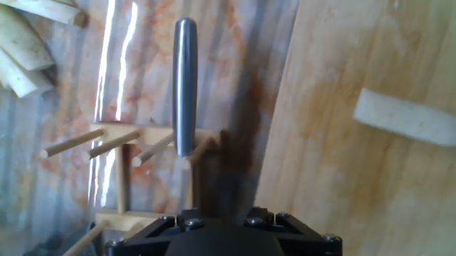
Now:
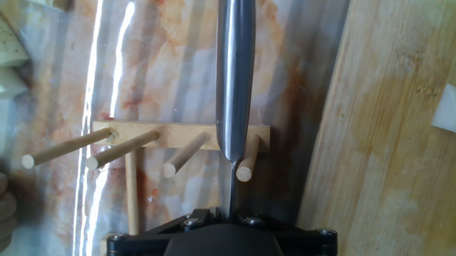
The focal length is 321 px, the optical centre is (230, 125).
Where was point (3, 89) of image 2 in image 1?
[35, 88]
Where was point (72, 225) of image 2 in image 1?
[87, 192]
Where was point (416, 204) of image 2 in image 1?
[342, 176]
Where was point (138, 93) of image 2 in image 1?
[138, 91]
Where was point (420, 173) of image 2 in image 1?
[344, 153]
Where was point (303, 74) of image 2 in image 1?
[261, 78]
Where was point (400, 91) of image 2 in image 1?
[329, 93]
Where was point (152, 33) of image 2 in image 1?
[148, 45]
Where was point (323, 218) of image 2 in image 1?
[275, 186]
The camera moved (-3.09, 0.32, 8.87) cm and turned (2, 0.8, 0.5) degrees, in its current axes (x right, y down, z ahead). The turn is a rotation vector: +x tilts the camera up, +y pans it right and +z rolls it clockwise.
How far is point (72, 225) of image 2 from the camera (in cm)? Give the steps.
Same point in image 1: (87, 192)
Lens distortion: small
With the camera's turn undone = (87, 192) rotated by (-2, -0.8, -0.5) degrees = (81, 206)
Parallax in y = 206 - 225 = -19 px
Pixels from centre = 206 - 125 = 81 px
Depth = (focal length × move down - pixels from centre × move ahead) / parallax = (321 × 0.32 - 81 × 8.87) / (-19) = (102.72 - 718.47) / (-19) = -615.75 / (-19) = 32.4 cm
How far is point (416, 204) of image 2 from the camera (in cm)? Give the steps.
Same point in image 1: (342, 176)
Lens distortion: small
With the camera's turn undone = (342, 176) rotated by (-2, -0.8, -0.5) degrees = (338, 186)
Parallax in x = 338 - 416 = -78 px
Pixels from centre = 338 - 230 = 108 px
Depth = (focal length × move right - pixels from centre × move ahead) / parallax = (321 × (-3.09) - 108 × 8.87) / (-78) = (-991.89 - 957.96) / (-78) = -1949.85 / (-78) = 25.0 cm
